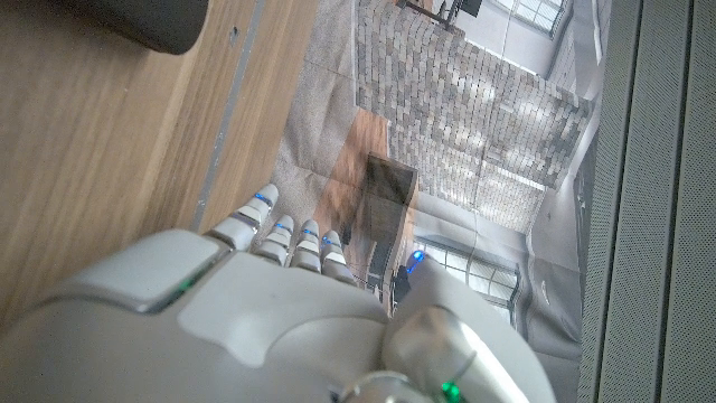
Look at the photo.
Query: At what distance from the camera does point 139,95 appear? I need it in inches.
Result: About 5.5 in
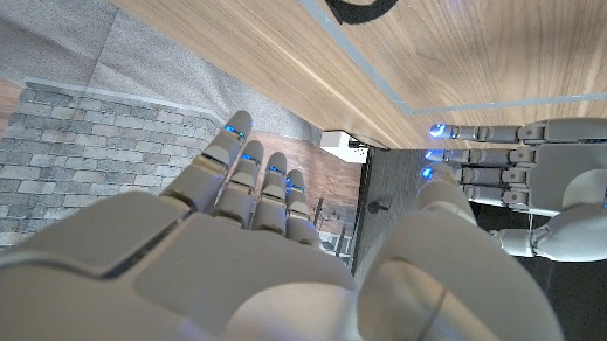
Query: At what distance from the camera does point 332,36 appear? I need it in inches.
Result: About 13.2 in
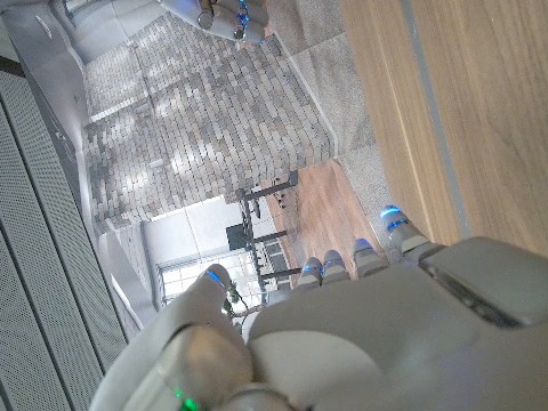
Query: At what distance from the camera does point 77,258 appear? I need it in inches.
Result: About 54.8 in
